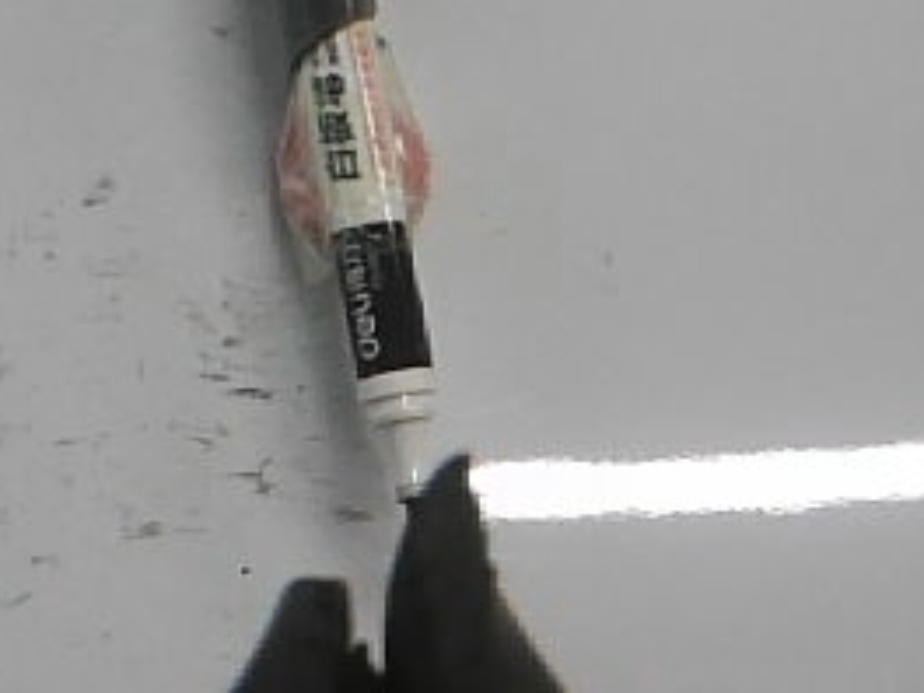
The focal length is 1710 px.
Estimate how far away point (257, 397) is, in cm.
33.4
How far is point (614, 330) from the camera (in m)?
0.338
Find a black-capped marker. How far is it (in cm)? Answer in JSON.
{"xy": [351, 155], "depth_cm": 31.6}
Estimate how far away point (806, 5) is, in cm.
35.0
